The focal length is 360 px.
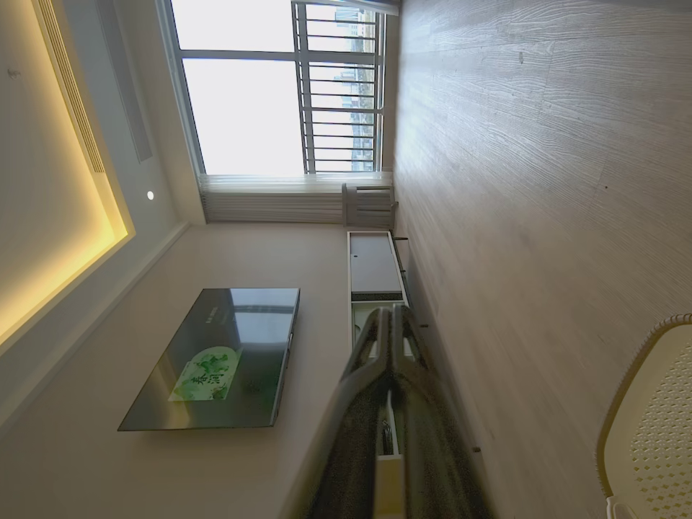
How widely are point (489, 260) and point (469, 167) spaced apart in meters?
0.415

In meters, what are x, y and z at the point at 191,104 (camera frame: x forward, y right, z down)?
(3.950, -1.623, -1.644)

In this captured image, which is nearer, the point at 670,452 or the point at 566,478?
the point at 670,452

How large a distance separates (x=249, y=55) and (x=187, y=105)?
814mm

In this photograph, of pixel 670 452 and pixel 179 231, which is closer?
pixel 670 452

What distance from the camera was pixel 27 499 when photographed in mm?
1580

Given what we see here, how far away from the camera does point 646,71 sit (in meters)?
0.512

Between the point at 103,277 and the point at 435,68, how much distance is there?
109.92 inches

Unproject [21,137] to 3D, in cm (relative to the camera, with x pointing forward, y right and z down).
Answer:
(257.5, -218.5, -82.6)

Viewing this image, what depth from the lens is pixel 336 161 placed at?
154.96 inches

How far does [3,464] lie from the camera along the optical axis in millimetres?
1731

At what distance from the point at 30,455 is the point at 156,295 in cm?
127.7

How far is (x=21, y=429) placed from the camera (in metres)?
1.892

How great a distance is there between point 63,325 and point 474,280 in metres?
2.601

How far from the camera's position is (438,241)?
1.957 m

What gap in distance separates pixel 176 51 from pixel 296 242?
88.80 inches

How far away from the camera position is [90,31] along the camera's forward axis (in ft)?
9.868

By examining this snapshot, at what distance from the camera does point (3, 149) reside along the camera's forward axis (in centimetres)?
243.1

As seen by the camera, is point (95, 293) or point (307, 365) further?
point (95, 293)

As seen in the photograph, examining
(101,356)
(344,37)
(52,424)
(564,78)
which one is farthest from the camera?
(344,37)

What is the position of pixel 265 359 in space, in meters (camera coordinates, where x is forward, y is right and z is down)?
(2.078, -0.446, 0.565)

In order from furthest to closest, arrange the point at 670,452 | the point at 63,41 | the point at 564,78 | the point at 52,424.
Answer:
the point at 63,41, the point at 52,424, the point at 564,78, the point at 670,452

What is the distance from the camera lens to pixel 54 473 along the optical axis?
167.5 cm
